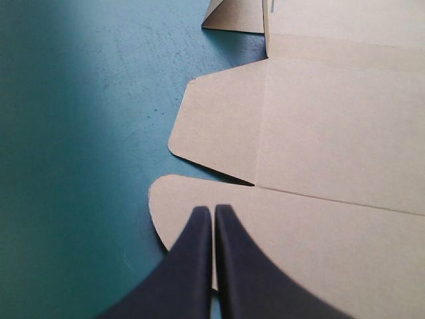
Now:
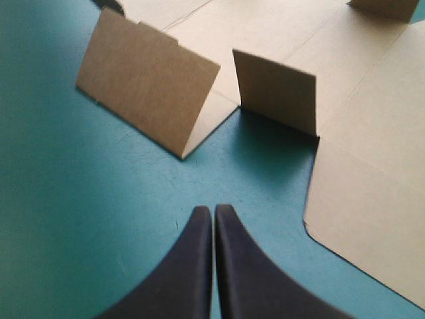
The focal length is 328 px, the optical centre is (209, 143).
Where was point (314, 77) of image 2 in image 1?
moved
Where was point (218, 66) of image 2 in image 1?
moved
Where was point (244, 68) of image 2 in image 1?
moved
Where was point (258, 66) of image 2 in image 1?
moved
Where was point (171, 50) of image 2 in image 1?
moved
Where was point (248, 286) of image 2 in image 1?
on the gripper
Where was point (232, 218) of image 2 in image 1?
on the gripper
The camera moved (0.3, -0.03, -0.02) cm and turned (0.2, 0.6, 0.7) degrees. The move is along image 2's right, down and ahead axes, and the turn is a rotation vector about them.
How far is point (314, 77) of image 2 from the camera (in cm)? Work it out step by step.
In image 1: it moved, so can't triangulate
Depth by eye: about 27.9 cm
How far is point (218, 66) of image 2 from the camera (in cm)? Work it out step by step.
In image 1: it moved, so can't triangulate
Depth by eye: about 31.9 cm
